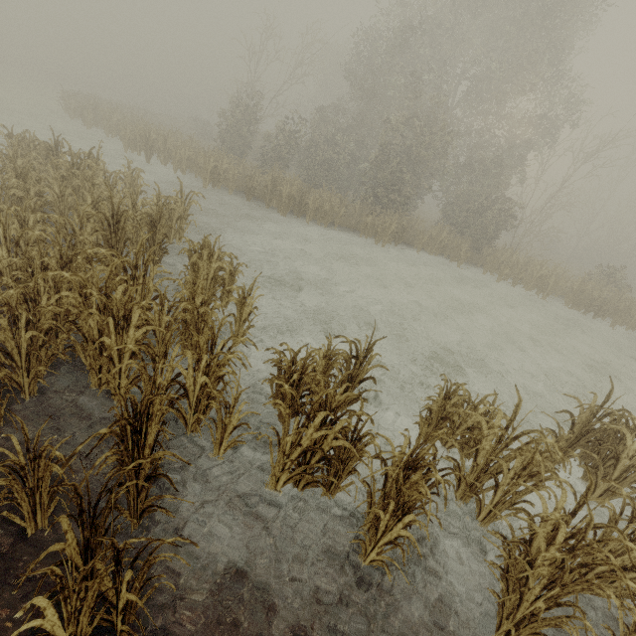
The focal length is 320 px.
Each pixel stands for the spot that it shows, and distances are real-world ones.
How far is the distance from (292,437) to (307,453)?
351 millimetres

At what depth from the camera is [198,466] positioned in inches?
160

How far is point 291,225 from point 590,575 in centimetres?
1554

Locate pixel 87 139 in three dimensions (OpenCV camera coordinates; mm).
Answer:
(-14910, -11561, 20609)

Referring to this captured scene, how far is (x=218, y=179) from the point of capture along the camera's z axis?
1827 centimetres

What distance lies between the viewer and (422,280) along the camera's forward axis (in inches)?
584

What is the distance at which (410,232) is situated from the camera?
69.3 ft

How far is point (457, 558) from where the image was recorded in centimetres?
404

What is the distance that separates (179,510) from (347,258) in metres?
12.0

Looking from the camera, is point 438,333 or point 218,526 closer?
point 218,526

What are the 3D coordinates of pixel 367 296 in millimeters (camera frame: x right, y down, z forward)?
(1706, -741, 11031)

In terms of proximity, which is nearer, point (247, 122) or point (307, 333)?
point (307, 333)

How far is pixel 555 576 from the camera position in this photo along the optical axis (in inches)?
121

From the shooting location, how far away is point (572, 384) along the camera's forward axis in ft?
32.1

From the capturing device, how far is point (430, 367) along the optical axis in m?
8.14

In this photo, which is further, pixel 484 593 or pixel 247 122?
pixel 247 122

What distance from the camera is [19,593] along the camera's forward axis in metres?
2.64

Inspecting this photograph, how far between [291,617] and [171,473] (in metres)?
2.01

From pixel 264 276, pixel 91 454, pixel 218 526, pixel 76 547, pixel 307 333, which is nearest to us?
pixel 76 547

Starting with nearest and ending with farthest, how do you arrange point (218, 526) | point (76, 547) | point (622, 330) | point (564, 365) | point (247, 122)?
1. point (76, 547)
2. point (218, 526)
3. point (564, 365)
4. point (622, 330)
5. point (247, 122)

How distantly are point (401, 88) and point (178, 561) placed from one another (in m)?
23.9

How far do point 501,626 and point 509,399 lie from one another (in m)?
5.53

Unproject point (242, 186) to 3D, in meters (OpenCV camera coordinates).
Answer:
(-4.72, -8.29, 20.02)
